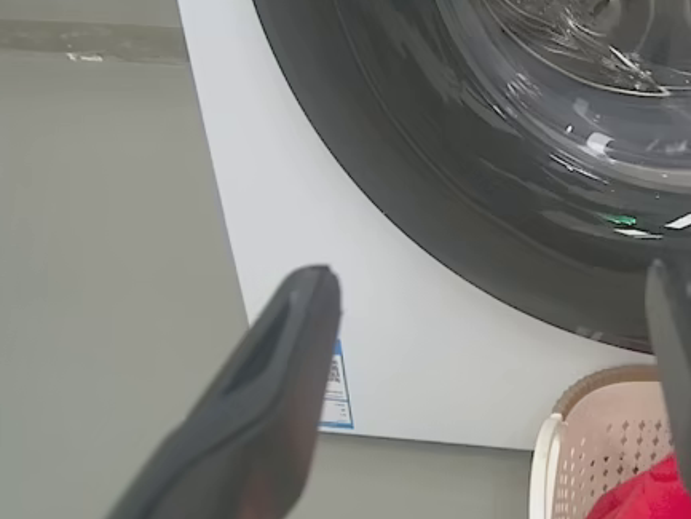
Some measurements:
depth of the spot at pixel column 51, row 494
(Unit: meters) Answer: 0.682 m
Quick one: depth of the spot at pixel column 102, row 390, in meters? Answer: 0.763 m
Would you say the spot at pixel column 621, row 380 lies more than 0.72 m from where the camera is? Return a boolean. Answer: False
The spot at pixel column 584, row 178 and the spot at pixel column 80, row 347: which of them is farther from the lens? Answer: The spot at pixel column 80, row 347
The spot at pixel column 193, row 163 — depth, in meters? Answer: 1.015 m
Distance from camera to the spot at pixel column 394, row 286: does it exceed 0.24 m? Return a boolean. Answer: True
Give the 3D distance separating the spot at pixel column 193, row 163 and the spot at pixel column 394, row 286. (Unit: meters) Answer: 0.528 m
